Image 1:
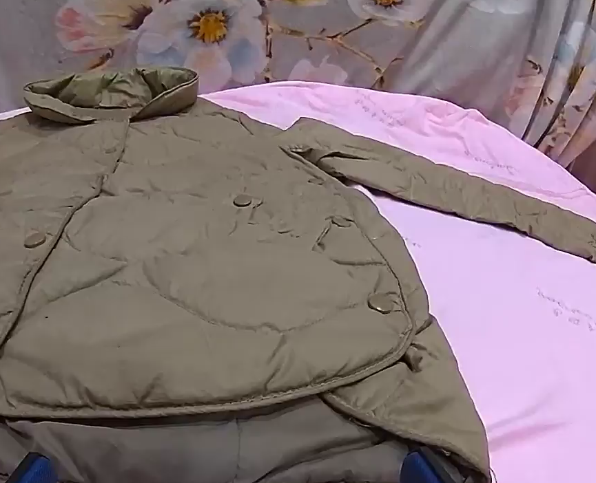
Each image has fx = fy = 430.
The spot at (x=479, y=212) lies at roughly 43.1 cm from the camera.
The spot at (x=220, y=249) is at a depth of 22.6 cm.
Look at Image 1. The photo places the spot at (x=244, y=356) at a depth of 15.6 cm.
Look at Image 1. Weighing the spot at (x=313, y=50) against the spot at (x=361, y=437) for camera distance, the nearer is the spot at (x=361, y=437).
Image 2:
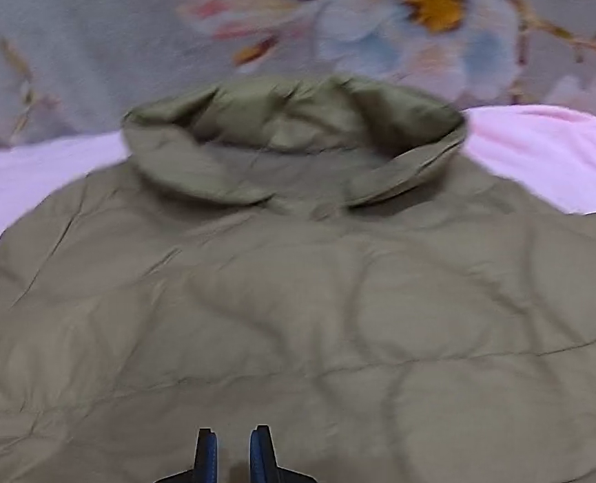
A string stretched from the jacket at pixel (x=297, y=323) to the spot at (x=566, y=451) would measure 13.7 cm.
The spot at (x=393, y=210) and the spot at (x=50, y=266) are 23.3 cm apart.
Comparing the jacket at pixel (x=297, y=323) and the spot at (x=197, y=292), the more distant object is the spot at (x=197, y=292).
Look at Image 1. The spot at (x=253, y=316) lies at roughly 17.9 cm from the camera.
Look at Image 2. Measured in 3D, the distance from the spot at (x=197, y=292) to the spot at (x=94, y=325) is 6.2 cm.
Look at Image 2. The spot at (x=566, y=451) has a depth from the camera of 14.1 cm.
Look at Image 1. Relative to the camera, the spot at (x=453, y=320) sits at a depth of 26.1 cm.
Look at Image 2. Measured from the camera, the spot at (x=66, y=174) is 39.7 cm away.
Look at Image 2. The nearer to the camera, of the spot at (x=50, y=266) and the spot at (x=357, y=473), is the spot at (x=357, y=473).
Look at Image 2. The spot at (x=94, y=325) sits 21.3 cm from the camera.
